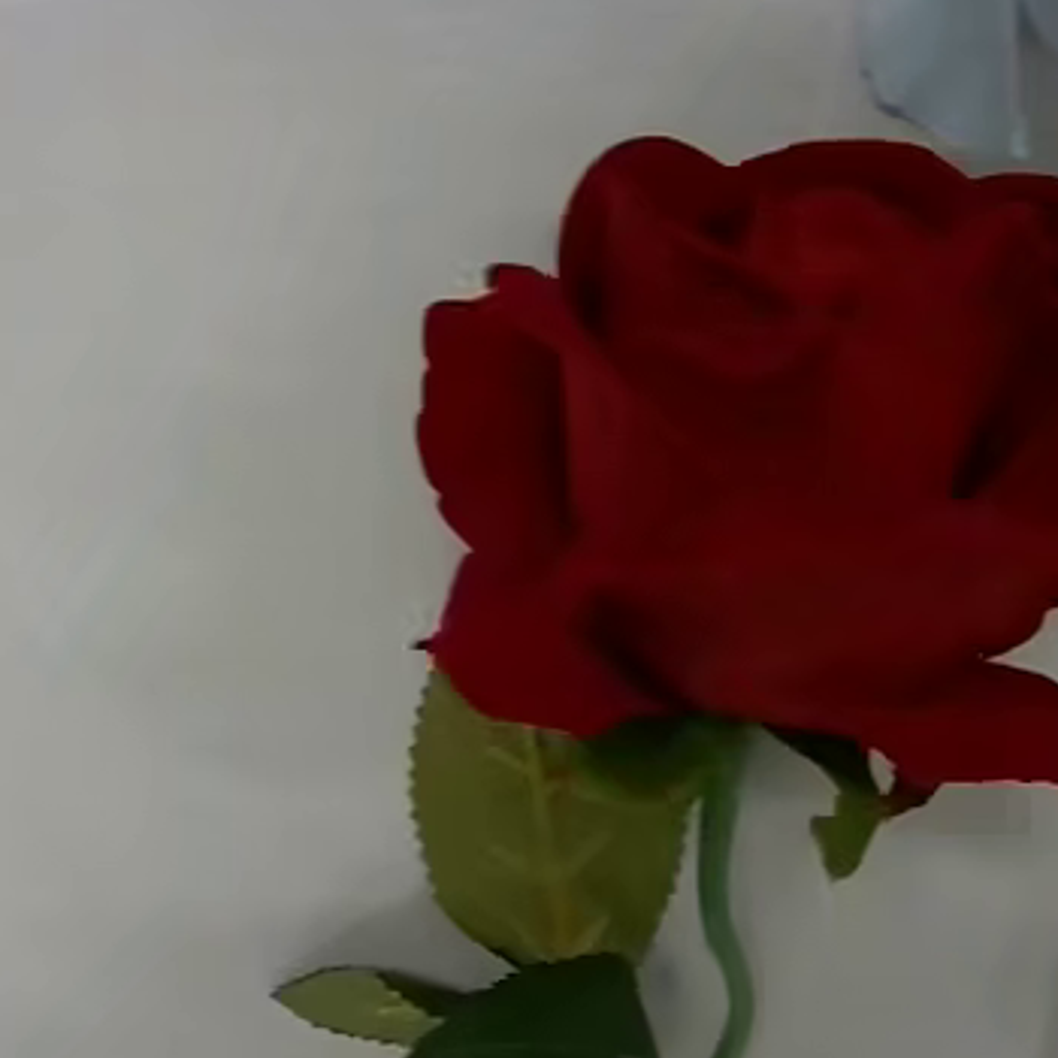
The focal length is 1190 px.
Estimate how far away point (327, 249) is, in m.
0.17
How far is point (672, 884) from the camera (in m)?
0.19
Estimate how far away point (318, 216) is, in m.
0.17
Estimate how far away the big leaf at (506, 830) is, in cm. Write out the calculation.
Real span: about 4.6 cm
Edge pixels: (411, 785), (664, 907)
Span in pixels = sqrt((664 - 411)^2 + (907 - 785)^2) = 281 px
Distance from the camera = focal length * real span / span in pixels = 1190 * 4.6 / 281 = 19.5 cm
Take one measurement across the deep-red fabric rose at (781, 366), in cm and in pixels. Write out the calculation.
Real span: about 6.9 cm
Edge pixels: (767, 725), (790, 148)
Span in pixels = sqrt((790 - 767)^2 + (725 - 148)^2) = 577 px
